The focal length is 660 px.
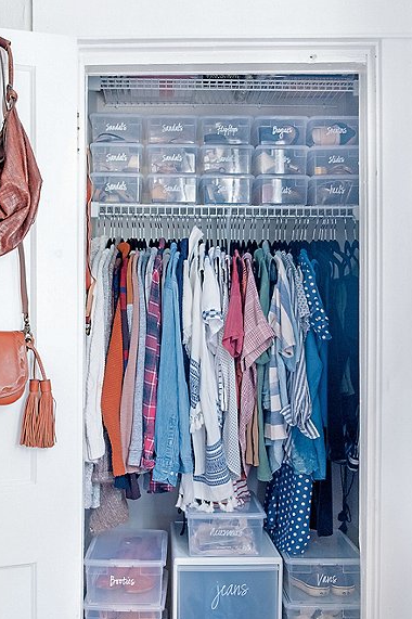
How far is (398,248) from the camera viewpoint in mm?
1743

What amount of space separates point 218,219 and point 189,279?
43cm

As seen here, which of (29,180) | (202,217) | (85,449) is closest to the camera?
(29,180)

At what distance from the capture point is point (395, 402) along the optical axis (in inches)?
68.5

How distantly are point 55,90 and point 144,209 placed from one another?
0.79m

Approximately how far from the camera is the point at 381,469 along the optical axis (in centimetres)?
174

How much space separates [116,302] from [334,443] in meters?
0.89

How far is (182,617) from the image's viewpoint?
7.01 ft

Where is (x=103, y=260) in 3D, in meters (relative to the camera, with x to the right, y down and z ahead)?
(-0.35, -0.17, 2.25)

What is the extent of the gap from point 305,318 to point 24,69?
3.83 ft

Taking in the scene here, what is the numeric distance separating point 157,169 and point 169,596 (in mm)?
1558

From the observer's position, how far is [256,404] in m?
2.26

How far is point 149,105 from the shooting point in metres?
2.63

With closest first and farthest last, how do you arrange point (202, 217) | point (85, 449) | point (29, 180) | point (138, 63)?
point (29, 180)
point (138, 63)
point (85, 449)
point (202, 217)

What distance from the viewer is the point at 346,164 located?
235cm

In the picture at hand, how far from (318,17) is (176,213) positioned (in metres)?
0.87

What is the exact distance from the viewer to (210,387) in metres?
2.17

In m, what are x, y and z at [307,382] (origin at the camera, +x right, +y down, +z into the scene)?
(0.33, 0.24, 2.21)

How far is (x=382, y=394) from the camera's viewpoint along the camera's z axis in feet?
5.72

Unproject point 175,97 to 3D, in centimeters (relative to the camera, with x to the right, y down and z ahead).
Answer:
(-12, -81, 254)

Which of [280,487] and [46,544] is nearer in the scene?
[46,544]

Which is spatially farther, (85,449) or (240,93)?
(240,93)

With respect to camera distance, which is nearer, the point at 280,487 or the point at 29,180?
the point at 29,180
